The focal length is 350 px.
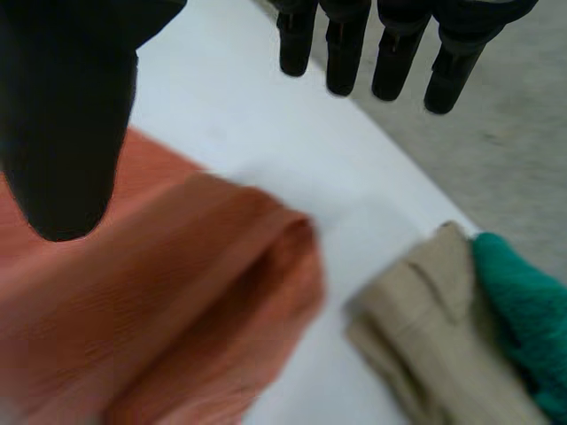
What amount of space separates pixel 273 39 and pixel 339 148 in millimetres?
164

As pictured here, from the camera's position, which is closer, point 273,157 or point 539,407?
point 539,407

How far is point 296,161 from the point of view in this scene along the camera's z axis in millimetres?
366

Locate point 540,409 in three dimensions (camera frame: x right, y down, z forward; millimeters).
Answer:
(167, 128, 222)

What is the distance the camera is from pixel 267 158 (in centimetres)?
34.8

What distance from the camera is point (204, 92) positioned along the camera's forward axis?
13.51 inches

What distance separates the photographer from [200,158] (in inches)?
12.15

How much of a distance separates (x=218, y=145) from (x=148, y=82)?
0.274 feet

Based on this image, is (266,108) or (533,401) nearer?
(533,401)

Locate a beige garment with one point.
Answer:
(426,337)

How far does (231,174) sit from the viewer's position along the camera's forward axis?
318 mm

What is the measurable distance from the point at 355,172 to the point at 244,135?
0.141 meters

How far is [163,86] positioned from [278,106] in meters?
0.126

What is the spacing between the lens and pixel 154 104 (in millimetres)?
307

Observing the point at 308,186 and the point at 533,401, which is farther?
the point at 308,186

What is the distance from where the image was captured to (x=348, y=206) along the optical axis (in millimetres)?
375

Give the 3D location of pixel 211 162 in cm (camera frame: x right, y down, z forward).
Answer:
(-6.2, -4.2, 31.3)

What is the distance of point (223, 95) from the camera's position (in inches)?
13.99
